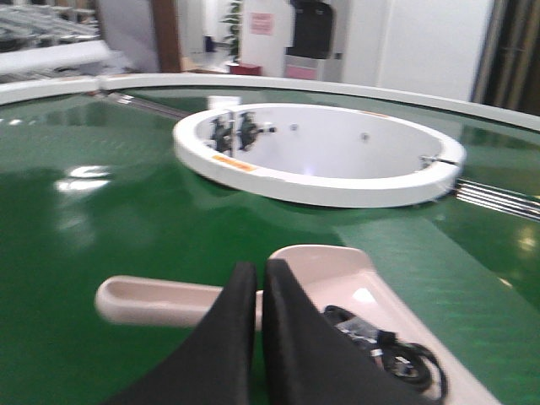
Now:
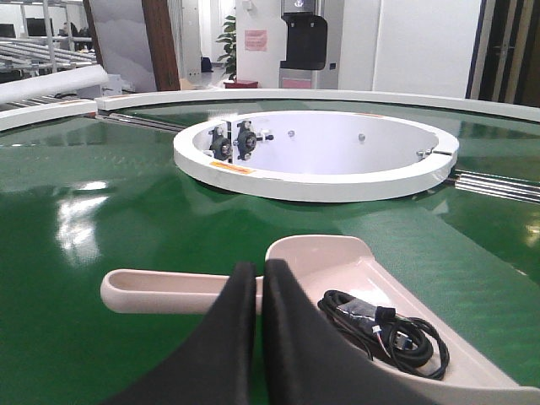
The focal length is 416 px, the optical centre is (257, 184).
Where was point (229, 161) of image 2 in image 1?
[231, 153]
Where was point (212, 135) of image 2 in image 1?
[214, 124]
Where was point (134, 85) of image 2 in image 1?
[135, 64]
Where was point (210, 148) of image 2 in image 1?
[211, 137]
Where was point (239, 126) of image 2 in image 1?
[241, 116]
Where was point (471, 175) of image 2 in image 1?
[472, 186]
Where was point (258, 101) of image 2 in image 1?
[262, 90]
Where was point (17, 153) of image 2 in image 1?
[16, 129]
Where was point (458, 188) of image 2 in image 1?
[459, 199]
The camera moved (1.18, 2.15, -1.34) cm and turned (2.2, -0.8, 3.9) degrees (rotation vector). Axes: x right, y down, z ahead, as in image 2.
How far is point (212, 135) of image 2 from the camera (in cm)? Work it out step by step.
Same point in image 1: (214, 124)
Lens distortion: small
Without the rotation = (214, 124) rotated by (-2.2, 0.8, -3.9) degrees = (217, 143)
Parallax in y = 143 − 135 = 8 px, too small to triangulate
Estimated depth ≈ 98.7 cm
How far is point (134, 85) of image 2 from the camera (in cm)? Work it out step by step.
Same point in image 1: (135, 64)
Lens distortion: small
Without the rotation = (135, 64) rotated by (-2.2, 0.8, -3.9) degrees = (135, 90)
Parallax in y = 90 − 85 = 5 px, too small to triangulate
Estimated depth ≈ 206.0 cm
